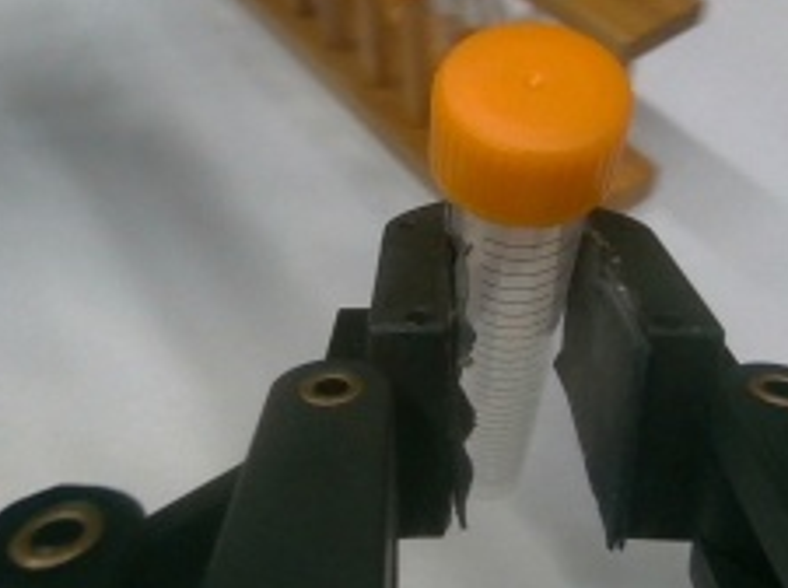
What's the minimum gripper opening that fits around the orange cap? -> 17 mm
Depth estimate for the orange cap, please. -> 64 mm
